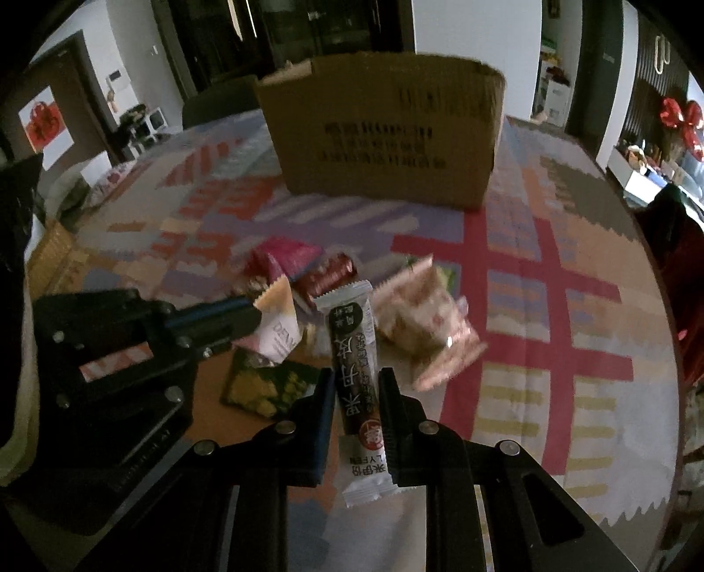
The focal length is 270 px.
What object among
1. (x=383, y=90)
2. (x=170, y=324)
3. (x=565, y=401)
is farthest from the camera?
(x=383, y=90)

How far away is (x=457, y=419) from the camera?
0.541 ft

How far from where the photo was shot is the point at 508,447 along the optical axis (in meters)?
0.07

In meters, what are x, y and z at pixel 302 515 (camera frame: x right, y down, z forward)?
(-0.036, 0.144, 0.140)

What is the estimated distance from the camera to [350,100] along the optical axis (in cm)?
19.1

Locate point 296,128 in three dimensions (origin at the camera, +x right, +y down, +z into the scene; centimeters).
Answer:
(-6.0, -17.7, 22.9)

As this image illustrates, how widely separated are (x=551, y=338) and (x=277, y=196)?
343mm

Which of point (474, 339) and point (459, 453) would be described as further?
point (474, 339)

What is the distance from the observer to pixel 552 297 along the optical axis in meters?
0.20

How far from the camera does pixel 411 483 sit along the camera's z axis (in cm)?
6.5

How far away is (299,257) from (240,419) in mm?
143

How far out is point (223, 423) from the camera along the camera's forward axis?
18.0cm

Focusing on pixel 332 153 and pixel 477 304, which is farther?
pixel 332 153

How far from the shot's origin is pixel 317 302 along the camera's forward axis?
0.476 ft

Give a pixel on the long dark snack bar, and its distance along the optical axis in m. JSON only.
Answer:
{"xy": [354, 352], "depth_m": 0.122}

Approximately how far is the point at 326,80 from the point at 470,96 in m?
0.12

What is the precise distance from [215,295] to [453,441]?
25.0 centimetres

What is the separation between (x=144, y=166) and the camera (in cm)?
57.6
